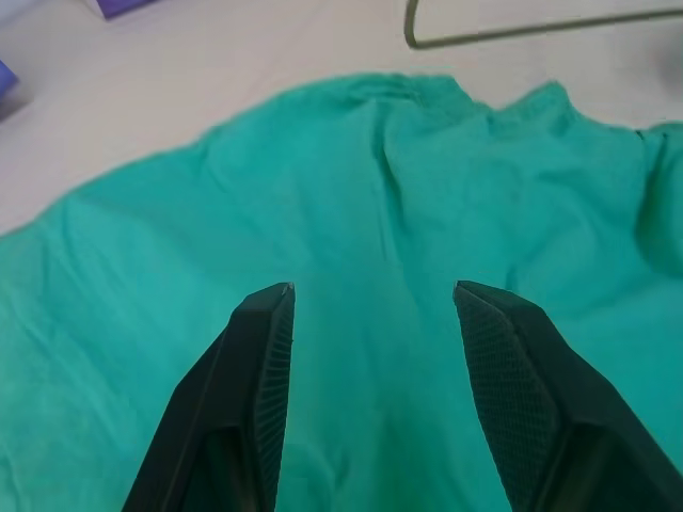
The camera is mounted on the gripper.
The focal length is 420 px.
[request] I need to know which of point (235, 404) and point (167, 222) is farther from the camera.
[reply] Point (167, 222).
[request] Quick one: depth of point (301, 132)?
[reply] 27.2 cm.
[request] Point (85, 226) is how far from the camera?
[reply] 23.1 cm.
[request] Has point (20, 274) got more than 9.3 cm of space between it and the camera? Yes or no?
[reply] Yes.
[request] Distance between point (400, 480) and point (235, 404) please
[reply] 10.9 cm.
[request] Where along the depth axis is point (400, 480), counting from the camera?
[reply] 14.8 cm.
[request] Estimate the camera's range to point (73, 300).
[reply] 21.0 cm.
